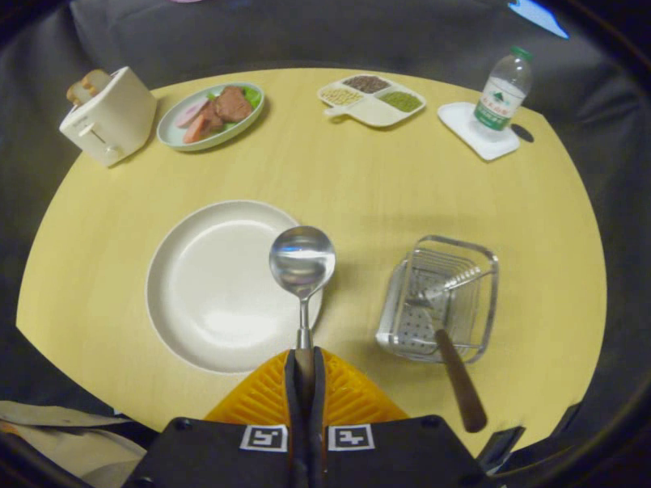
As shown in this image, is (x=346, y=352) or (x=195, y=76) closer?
(x=346, y=352)

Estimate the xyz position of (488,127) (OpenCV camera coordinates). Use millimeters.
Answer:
(272, -224, 337)

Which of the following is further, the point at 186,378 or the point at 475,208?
the point at 475,208

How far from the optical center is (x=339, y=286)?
0.286m

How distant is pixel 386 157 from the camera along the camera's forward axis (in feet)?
1.177

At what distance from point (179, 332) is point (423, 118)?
1.697 ft

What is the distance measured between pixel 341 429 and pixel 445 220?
1.005 ft

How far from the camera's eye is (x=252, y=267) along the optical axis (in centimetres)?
28.9

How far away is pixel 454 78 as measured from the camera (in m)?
0.465

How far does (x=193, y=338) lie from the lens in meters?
0.254

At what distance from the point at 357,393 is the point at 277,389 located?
3.4 cm

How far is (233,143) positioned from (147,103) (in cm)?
31.4

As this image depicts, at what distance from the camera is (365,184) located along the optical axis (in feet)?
1.118

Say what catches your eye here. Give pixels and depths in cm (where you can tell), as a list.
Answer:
- fork [445,344]
- white plate [214,285]: 28.2 cm
- toaster [108,115]: 29.4 cm
- white coaster [469,135]: 36.4 cm
- yellow table [351,172]: 35.1 cm
- spoon [302,263]

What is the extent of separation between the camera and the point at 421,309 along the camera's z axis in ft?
0.851

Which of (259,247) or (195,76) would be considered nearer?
(259,247)

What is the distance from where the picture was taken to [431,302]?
0.261 m

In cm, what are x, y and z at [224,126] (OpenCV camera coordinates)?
(-17.1, -23.7, 39.5)
